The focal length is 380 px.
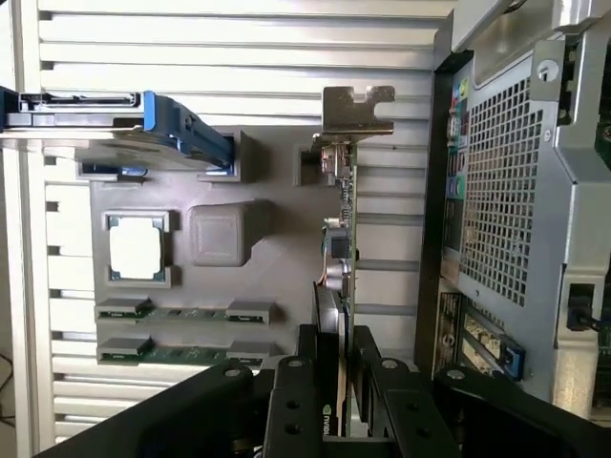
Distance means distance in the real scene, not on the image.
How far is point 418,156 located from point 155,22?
24.8cm

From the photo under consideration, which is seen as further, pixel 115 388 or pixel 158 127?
pixel 115 388

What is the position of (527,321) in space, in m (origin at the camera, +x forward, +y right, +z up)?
(0.172, 0.103, -0.041)

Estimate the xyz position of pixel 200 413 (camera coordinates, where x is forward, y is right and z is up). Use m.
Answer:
(0.089, -0.025, -0.043)

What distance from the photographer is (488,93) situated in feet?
0.736

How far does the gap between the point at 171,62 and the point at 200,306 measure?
21.0 centimetres

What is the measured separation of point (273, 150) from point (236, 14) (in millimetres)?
116

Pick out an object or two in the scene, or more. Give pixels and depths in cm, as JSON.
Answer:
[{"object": "gpu", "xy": [340, 249], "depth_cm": 15.6}, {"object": "tray", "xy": [223, 234], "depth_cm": 17.7}]

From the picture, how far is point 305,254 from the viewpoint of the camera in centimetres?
31.9

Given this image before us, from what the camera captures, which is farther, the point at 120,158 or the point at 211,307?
the point at 211,307

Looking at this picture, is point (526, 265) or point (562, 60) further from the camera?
point (526, 265)

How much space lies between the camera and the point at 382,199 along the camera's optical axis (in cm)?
31.8

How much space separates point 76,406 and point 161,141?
1.008 feet

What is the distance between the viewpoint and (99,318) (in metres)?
0.304

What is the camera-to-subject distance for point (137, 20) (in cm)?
31.2

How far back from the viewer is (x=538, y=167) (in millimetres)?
168

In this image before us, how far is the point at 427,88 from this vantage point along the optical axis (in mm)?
307

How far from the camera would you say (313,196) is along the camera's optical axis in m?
0.314
